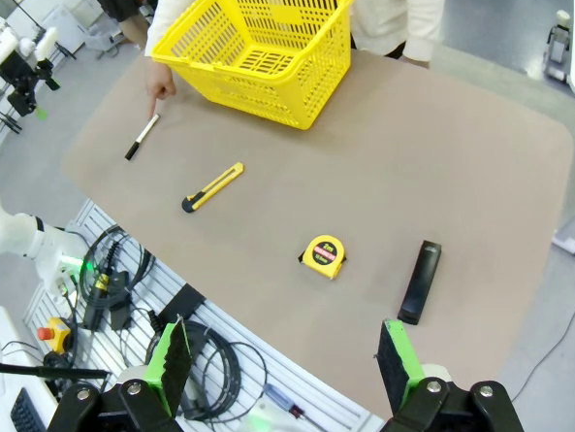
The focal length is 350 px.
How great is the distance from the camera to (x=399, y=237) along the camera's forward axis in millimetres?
533

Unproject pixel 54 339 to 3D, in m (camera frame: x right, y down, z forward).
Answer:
(-0.631, 0.335, 0.771)

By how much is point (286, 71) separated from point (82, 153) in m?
0.711

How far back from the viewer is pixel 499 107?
55.6 cm

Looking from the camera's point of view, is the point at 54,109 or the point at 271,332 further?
the point at 54,109

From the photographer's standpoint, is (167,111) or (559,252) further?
(559,252)

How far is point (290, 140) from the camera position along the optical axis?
0.665 m

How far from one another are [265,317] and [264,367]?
0.176m

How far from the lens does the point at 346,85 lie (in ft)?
2.212

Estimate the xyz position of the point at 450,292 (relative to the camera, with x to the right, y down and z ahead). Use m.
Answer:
(0.242, 0.113, 0.477)

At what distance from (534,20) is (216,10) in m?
2.204

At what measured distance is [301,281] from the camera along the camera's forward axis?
0.555 meters

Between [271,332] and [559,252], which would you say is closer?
[271,332]

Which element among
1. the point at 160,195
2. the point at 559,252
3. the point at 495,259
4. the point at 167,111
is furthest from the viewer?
the point at 559,252

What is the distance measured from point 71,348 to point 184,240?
0.520 metres

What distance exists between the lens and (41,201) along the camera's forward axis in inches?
92.08

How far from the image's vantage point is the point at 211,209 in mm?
662

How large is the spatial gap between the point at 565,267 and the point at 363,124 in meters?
1.226

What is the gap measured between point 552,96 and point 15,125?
4.669 m

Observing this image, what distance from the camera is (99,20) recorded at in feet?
9.862

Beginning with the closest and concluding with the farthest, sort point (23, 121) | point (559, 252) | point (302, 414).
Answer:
point (302, 414), point (559, 252), point (23, 121)

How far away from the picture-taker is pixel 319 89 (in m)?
0.605

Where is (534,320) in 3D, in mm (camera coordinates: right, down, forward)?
(999, 418, 1132)
